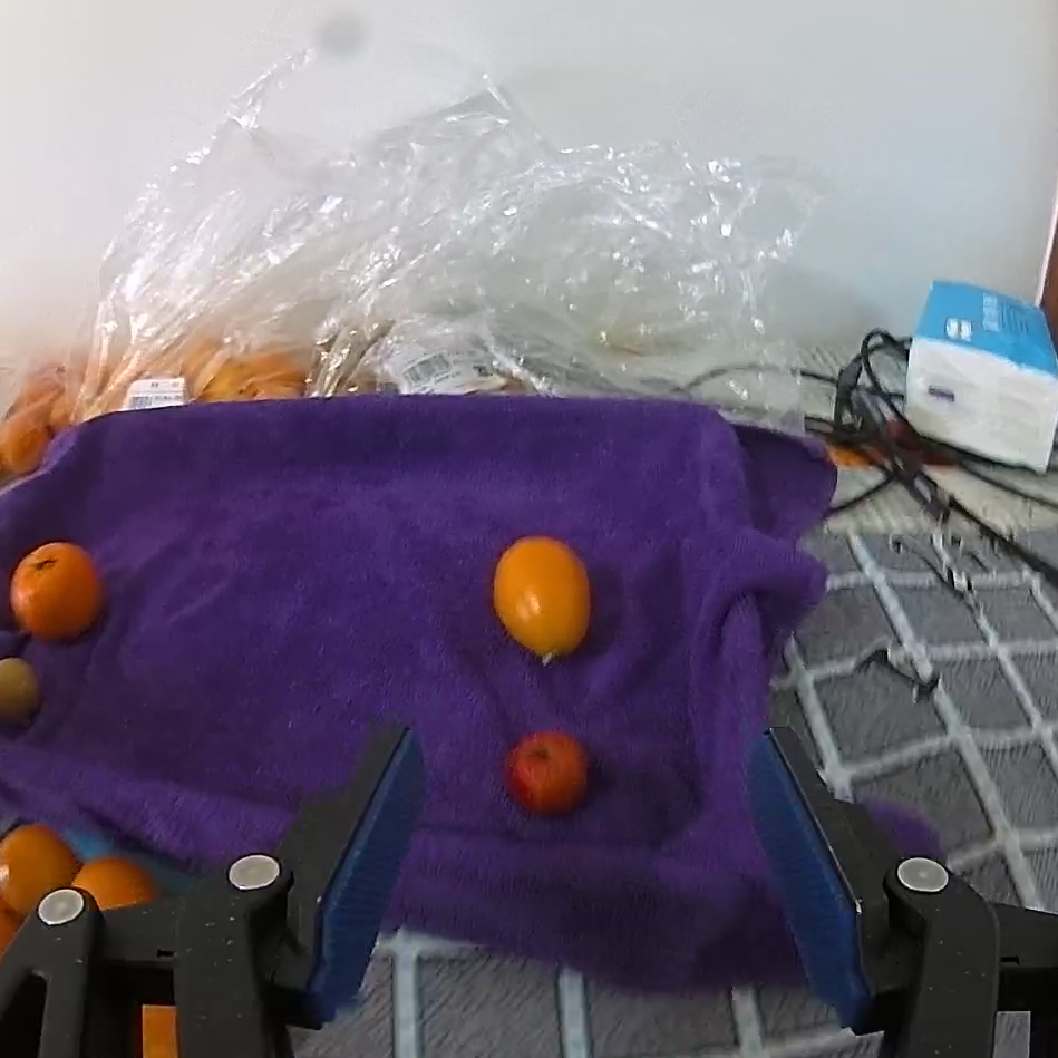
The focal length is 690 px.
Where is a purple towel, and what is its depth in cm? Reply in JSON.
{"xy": [346, 531], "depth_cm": 27.6}
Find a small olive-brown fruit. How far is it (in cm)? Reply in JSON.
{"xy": [9, 687], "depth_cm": 18.7}
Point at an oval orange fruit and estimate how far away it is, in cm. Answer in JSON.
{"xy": [543, 595], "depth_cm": 21.5}
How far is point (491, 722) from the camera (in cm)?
20.3
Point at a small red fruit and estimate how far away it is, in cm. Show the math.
Position in the image: (547, 773)
Endpoints: (505, 774), (588, 774)
Span in pixels = 588 - 505 = 83 px
Actual span: about 2.2 cm
Distance = focal length * actual span / span in pixels = 690 * 2.2 / 83 = 18.3 cm
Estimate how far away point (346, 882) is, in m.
0.074
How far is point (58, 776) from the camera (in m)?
0.150
